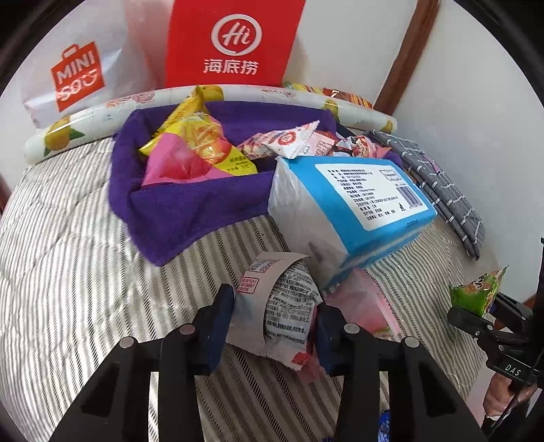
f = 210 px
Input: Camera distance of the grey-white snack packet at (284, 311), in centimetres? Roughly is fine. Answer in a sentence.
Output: The grey-white snack packet at (284, 311) appears at a camera distance of 9 cm.
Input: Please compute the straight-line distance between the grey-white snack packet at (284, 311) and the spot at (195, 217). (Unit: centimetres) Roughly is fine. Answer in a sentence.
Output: The straight-line distance between the grey-white snack packet at (284, 311) and the spot at (195, 217) is 9 cm.
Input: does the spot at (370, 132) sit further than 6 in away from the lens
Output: Yes.
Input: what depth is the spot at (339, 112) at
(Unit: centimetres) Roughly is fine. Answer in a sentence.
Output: The camera is separated from the spot at (339, 112) by 37 cm.
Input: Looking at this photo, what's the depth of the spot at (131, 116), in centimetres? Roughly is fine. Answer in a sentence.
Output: The range from the camera to the spot at (131, 116) is 20 cm.
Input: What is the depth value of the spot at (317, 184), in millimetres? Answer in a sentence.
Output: Relative to the camera, the spot at (317, 184) sits at a depth of 129 mm.
